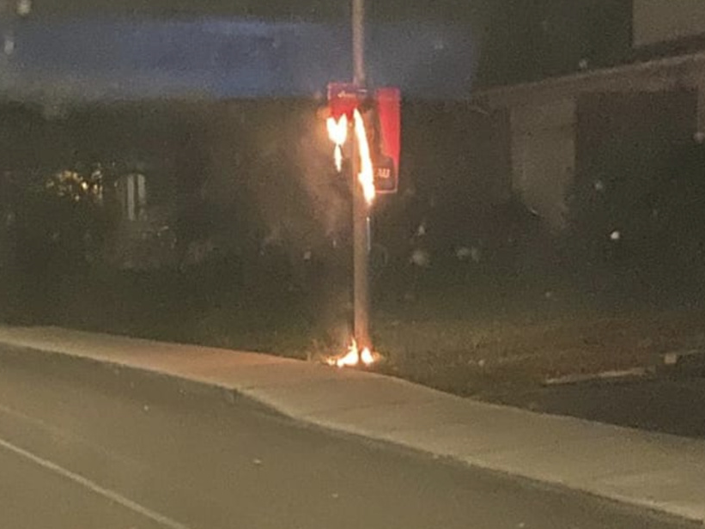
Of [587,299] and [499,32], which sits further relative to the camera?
[499,32]

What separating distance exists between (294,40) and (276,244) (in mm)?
7162

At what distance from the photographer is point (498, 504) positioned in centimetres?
1042

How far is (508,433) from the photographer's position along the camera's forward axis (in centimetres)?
1287

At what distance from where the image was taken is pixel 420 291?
27.9m

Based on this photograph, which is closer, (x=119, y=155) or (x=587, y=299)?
(x=587, y=299)

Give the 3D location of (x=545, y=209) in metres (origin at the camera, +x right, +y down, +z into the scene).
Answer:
(3.85, -1.09, 32.04)

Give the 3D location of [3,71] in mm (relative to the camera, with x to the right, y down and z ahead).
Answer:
(-8872, -4894, 40660)

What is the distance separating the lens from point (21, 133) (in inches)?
1557

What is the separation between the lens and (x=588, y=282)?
27.3 m

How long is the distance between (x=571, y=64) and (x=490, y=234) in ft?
12.6

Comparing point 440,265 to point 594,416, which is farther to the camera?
point 440,265

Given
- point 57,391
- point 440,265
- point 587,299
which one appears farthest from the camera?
point 440,265

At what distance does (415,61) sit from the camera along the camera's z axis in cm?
3683

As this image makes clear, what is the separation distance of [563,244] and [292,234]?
5.36m

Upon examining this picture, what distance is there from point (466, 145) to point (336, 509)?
80.2ft

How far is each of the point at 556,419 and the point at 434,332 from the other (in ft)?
26.9

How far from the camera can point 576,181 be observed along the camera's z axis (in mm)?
30624

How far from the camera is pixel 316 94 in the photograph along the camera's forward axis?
34.3 meters

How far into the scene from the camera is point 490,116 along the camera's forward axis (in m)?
34.4

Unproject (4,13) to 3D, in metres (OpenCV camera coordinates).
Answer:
(-8.50, -6.14, 39.13)

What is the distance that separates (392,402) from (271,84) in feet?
74.0

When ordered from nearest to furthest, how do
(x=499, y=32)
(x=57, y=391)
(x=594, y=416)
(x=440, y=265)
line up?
(x=594, y=416), (x=57, y=391), (x=440, y=265), (x=499, y=32)
